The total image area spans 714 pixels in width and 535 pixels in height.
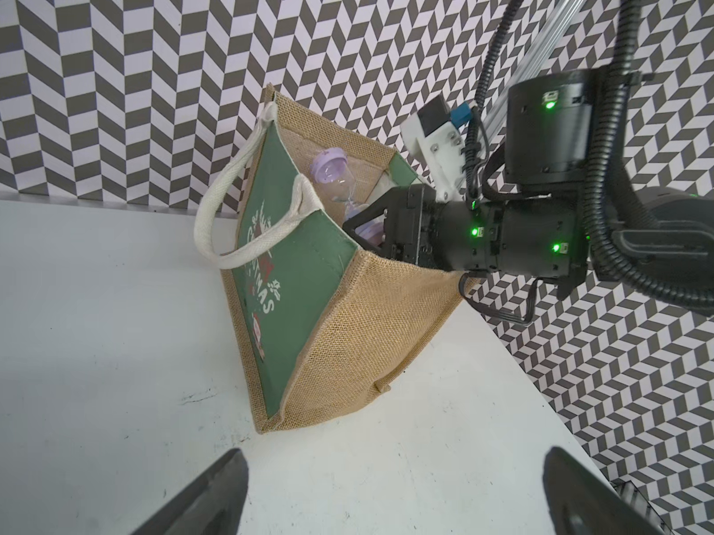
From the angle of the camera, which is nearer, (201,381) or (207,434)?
(207,434)

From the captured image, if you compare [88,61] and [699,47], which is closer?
[88,61]

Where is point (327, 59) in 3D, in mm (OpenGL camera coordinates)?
(-41, 284, -452)

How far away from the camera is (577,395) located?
60.0cm

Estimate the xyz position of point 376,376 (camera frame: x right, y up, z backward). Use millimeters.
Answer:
(25, -121, -346)

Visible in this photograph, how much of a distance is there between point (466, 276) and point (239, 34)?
384 mm

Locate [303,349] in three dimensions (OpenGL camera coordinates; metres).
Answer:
(-0.042, -0.063, -0.244)

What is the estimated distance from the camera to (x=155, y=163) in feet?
1.41

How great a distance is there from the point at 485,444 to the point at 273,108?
0.49m

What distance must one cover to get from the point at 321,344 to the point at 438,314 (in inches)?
5.20

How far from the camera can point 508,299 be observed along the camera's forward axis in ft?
2.29

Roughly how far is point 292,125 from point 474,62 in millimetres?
451

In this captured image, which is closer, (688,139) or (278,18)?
(278,18)

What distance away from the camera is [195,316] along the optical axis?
1.199ft

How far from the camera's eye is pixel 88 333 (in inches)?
11.99

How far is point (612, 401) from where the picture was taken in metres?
0.55

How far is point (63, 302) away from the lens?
1.029 ft

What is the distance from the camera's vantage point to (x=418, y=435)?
395 mm

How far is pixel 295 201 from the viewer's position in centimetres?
21.4

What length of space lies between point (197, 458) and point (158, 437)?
38mm

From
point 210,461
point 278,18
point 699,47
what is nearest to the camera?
point 210,461

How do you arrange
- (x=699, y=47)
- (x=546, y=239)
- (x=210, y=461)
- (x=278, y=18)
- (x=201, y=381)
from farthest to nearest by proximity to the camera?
(x=699, y=47) > (x=278, y=18) > (x=201, y=381) > (x=210, y=461) > (x=546, y=239)

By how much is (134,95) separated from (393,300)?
0.39 m
